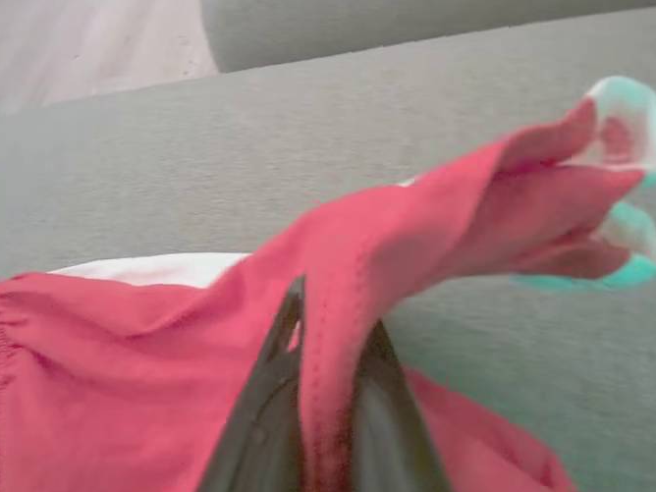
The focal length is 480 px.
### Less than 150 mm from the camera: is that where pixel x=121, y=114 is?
No

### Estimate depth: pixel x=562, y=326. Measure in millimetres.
182 mm

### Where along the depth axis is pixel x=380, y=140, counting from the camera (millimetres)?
256 mm

